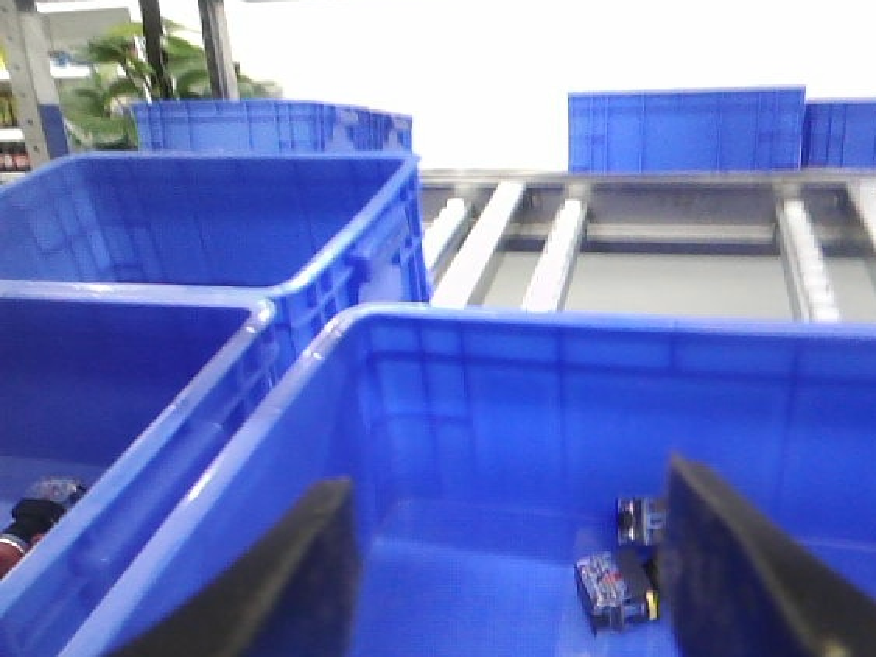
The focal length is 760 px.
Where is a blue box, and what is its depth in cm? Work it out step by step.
Location: (682, 131)
Endpoints: (570, 134), (802, 128)
Size in the image = √((802 - 570)² + (134 - 128)²) = 232 px
True size ≈ 36.7 cm
Distance from the camera = focal length × true size / size in the image = 760 × 36.7 / 232 = 120.2 cm
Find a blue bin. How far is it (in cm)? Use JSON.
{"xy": [489, 432], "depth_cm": 50.7}
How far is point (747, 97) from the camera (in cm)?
121.4
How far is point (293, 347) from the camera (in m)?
0.523
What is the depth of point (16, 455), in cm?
63.6
